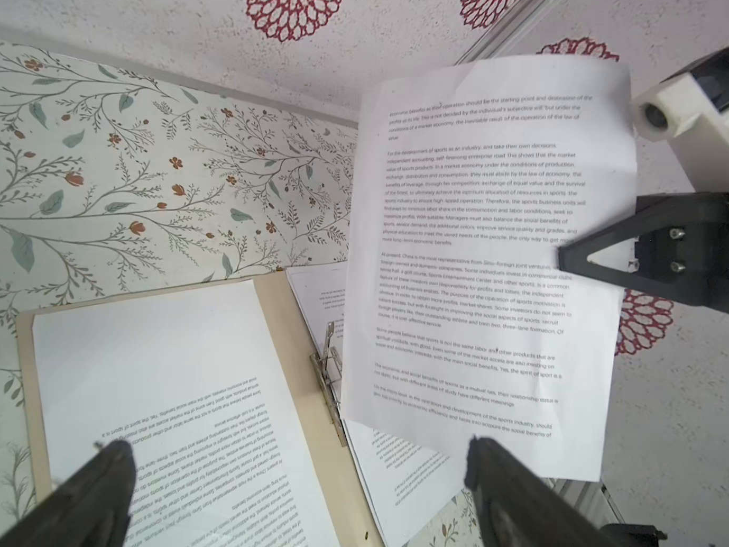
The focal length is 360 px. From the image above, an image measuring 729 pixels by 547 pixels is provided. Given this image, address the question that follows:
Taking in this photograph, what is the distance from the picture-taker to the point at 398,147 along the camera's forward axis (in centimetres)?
31.0

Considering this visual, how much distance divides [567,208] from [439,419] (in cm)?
17.9

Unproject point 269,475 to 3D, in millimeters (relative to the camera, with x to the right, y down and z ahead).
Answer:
(-91, 177, 332)

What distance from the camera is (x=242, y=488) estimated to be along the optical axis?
311 millimetres

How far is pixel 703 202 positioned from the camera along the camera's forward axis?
25.5 cm

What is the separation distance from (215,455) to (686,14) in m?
0.889

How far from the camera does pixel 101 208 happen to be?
0.321 m

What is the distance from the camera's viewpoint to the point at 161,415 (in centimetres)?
28.8

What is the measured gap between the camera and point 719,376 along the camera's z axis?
0.659 metres

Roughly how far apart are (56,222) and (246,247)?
0.641 ft

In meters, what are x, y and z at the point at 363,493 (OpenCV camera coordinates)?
(-0.004, 0.220, 0.396)

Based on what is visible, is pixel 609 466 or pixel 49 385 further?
pixel 609 466

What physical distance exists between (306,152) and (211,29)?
22.1cm

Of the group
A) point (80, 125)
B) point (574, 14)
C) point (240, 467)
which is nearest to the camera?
point (240, 467)

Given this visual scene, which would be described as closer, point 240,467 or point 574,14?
point 240,467

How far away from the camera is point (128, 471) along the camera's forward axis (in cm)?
8.3

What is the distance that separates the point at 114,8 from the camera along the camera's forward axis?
1.287ft
